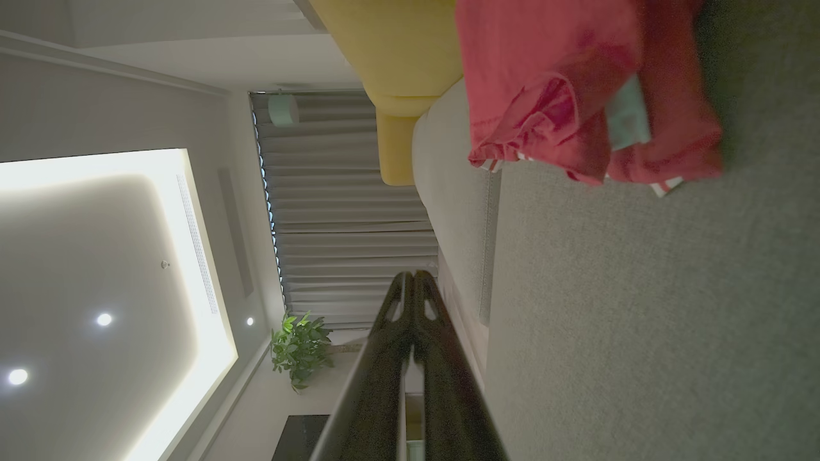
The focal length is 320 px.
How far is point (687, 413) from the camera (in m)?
0.127
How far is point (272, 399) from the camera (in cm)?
317.4
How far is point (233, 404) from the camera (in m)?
3.076
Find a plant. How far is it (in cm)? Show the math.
Position in the image: (300, 341)
Edge pixels: (299, 320), (303, 388)
Size in pixels = √((303 − 299)² + (388 − 320)²) = 68 px
True size ≈ 72.9 cm
Distance = focal length × true size / size in pixels = 320 × 72.9 / 68 = 343.1 cm
